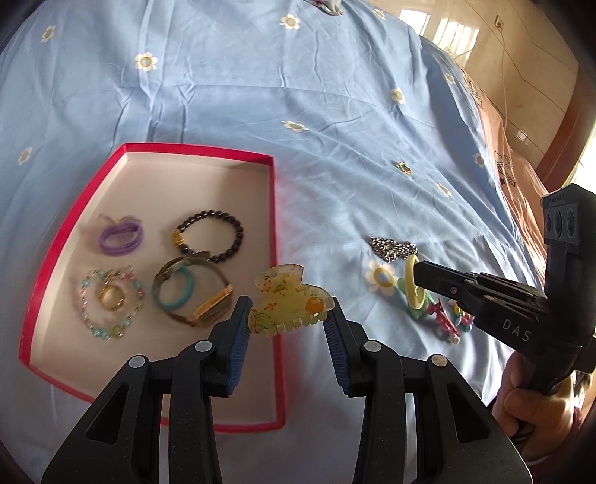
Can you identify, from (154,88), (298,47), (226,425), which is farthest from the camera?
(298,47)

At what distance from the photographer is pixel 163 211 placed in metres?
0.215

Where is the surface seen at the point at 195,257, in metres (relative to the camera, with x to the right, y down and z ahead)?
(-0.077, 0.011, 0.182)

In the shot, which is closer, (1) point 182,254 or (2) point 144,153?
(1) point 182,254

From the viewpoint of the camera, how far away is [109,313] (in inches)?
5.45

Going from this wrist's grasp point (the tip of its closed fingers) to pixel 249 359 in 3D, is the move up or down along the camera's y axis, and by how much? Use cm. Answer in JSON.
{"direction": "down", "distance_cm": 4.8}

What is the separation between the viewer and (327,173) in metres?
0.301

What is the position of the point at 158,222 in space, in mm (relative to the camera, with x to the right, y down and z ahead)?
(-130, -22, 206)

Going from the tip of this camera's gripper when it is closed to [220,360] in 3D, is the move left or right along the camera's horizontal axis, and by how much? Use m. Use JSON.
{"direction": "left", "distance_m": 0.023}

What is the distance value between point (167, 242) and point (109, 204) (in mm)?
99

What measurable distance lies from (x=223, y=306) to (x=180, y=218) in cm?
10.9

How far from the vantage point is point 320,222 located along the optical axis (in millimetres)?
258

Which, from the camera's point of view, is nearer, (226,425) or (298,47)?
(226,425)

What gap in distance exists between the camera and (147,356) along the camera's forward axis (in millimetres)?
131

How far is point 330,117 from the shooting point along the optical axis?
41.8 cm

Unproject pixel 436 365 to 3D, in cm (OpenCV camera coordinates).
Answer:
(5.3, 4.3, 6.1)

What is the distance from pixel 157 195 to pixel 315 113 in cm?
34.1

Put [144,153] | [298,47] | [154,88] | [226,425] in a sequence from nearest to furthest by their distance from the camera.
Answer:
[226,425]
[144,153]
[154,88]
[298,47]

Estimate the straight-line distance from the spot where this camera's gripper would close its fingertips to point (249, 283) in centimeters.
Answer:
7.0

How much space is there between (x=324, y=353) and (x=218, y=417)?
0.307 feet

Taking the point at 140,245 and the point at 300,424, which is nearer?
the point at 300,424

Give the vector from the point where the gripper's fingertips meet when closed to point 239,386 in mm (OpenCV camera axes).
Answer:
(-33, 64, 6)

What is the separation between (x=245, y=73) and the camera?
0.365 m

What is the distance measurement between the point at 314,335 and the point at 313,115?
0.405 meters

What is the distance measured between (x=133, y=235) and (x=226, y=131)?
0.224 m

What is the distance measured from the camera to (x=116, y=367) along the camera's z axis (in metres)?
0.117

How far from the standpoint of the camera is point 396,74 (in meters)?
0.437
